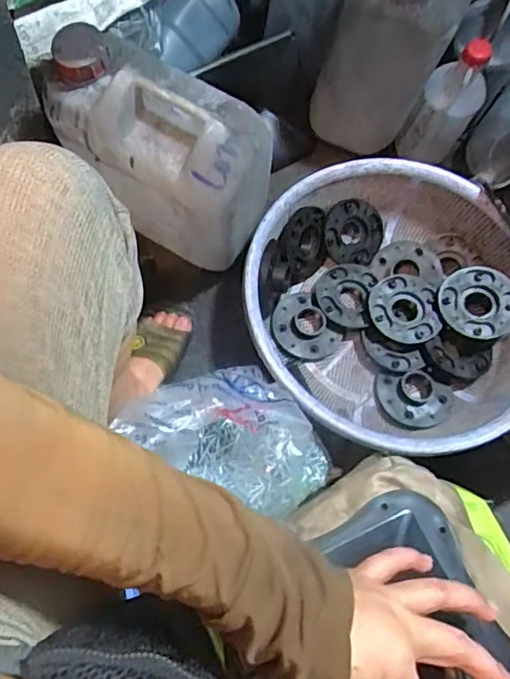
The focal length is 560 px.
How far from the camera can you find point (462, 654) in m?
0.347

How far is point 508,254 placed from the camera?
771 millimetres

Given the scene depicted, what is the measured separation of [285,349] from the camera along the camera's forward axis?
77.2 cm

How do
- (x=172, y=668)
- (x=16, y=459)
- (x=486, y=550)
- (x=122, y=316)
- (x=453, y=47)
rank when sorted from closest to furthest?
(x=16, y=459)
(x=172, y=668)
(x=122, y=316)
(x=486, y=550)
(x=453, y=47)

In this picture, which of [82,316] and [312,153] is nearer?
[82,316]

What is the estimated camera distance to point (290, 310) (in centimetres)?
79.4

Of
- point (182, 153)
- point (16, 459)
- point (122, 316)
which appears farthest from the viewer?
point (182, 153)

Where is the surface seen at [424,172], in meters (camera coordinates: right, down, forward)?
(0.227, -0.226, 0.763)

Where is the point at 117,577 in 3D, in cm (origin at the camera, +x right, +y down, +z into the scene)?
(-7.0, 11.8, 29.2)

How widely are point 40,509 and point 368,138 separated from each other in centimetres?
76.0

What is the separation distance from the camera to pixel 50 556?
11.16 inches

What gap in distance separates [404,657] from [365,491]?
0.588 ft

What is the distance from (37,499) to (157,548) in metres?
0.064

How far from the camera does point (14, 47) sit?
0.552 m

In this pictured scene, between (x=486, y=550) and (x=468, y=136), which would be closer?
(x=486, y=550)

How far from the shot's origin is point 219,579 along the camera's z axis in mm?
291

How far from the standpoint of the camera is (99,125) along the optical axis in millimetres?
537

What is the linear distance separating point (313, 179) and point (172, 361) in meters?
0.306

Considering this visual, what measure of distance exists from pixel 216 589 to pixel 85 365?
0.150 meters

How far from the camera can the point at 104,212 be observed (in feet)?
1.189

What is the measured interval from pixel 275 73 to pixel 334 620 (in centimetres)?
76.6

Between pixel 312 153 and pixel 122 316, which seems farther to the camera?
pixel 312 153

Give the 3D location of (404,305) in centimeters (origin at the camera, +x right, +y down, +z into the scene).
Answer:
(19.9, -4.8, 77.9)
